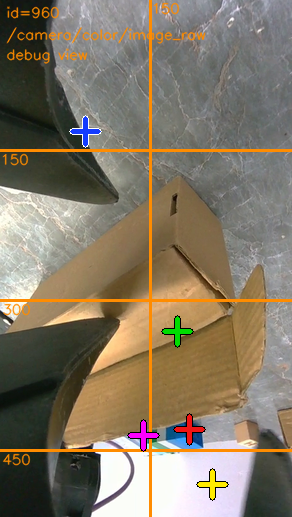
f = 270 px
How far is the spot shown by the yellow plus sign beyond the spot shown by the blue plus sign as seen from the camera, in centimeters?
That's about 34.4 cm.
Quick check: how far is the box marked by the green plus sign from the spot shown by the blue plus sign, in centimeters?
I get 13.8 cm.
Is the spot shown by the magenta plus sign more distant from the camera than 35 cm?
yes
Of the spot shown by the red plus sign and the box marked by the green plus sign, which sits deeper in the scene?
That's the spot shown by the red plus sign.
